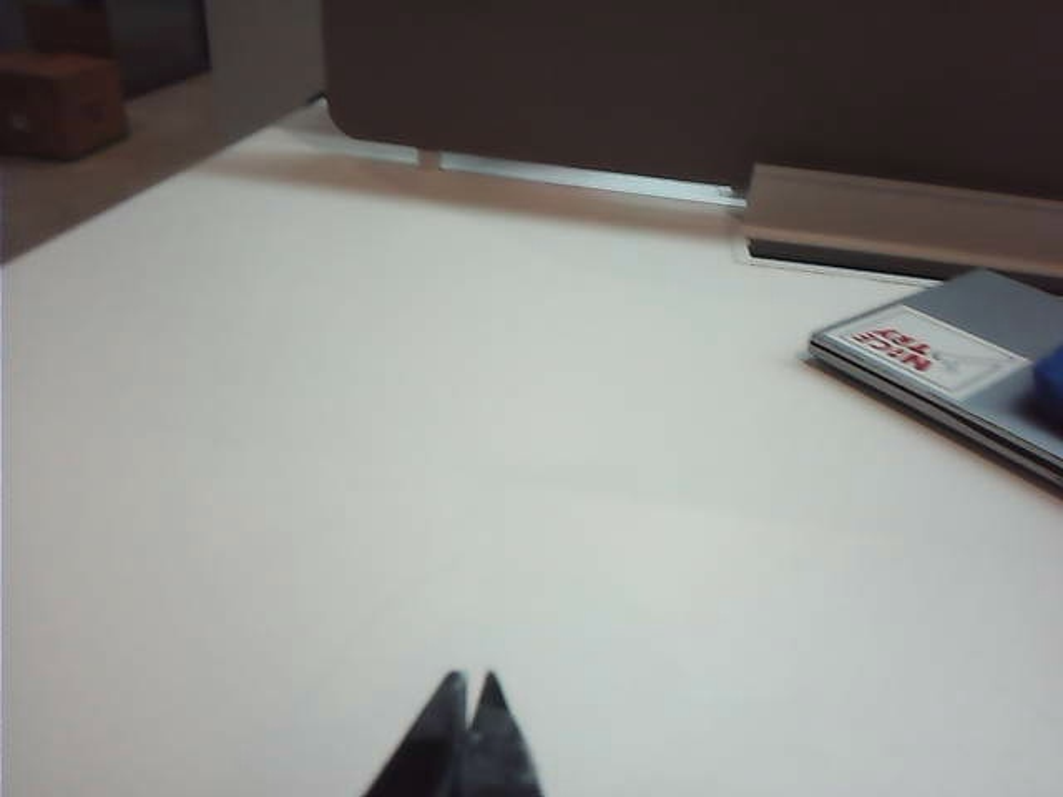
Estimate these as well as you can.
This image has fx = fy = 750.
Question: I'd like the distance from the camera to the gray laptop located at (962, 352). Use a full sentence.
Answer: From the viewpoint of this photo, the gray laptop located at (962, 352) is 47.5 centimeters away.

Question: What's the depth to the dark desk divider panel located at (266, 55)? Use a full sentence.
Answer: The distance between the camera and the dark desk divider panel located at (266, 55) comes out to 220.7 centimeters.

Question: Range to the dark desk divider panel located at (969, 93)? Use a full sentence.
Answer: As far as I can tell, the dark desk divider panel located at (969, 93) is 65.0 centimeters from the camera.

